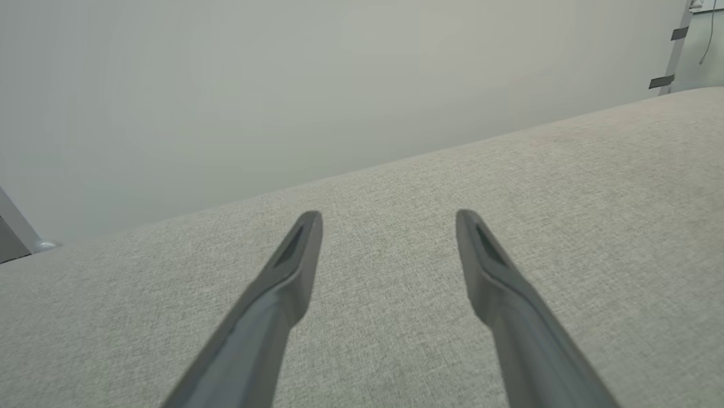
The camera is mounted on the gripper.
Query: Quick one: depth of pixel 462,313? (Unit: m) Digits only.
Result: 0.166
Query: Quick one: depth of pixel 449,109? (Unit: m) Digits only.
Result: 0.576
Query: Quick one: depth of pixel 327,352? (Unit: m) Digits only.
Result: 0.160
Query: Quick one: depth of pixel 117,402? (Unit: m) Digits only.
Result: 0.155
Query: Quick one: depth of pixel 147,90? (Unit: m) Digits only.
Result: 0.457
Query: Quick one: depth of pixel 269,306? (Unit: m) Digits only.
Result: 0.075
